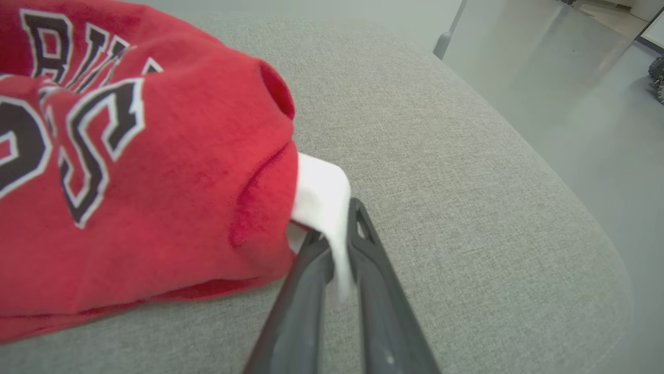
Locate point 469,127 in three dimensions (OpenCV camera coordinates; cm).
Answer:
(12.9, -5.6, 23.7)

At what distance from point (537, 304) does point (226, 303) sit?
17.5cm

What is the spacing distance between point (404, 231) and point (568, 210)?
6.07 inches

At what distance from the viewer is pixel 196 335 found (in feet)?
0.346

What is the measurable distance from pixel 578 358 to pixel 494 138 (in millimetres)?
173

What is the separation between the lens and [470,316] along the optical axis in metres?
0.136

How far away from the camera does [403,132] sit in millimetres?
211

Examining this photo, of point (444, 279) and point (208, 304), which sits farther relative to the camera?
point (444, 279)

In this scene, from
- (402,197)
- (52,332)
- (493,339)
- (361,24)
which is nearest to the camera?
(52,332)

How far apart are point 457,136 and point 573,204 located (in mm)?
110

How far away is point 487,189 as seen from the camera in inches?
7.53

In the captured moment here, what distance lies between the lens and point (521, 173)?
211 millimetres

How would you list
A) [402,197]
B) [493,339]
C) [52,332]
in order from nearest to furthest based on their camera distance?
[52,332] < [493,339] < [402,197]

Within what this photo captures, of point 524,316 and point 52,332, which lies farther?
point 524,316

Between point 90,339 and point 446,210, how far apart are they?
0.643 feet

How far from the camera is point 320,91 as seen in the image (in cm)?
22.3

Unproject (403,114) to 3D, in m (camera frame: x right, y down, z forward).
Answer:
(0.063, -0.064, 0.226)

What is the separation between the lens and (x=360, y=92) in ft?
0.773

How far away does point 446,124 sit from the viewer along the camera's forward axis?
230mm

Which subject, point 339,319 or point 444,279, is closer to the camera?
point 339,319

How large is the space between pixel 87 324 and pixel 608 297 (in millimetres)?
296

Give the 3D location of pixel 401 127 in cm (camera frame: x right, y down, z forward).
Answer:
(5.8, -5.0, 21.4)

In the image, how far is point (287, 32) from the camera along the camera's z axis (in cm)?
29.2
